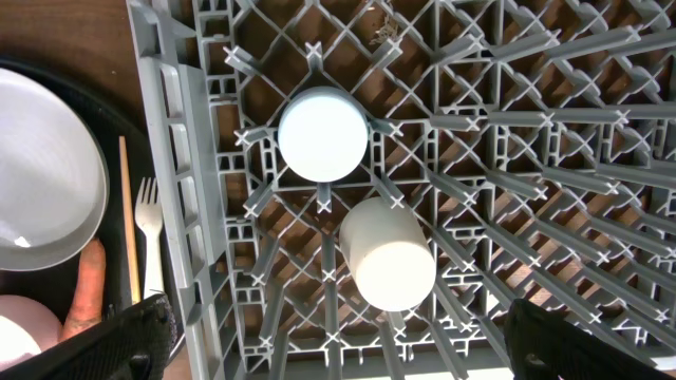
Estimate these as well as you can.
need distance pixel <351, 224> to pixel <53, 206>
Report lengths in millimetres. 291
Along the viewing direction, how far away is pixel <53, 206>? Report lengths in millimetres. 330
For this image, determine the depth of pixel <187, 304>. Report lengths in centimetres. 25.5
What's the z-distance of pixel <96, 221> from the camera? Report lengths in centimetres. 32.1
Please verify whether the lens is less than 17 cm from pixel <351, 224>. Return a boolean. False
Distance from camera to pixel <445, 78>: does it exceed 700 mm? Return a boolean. False
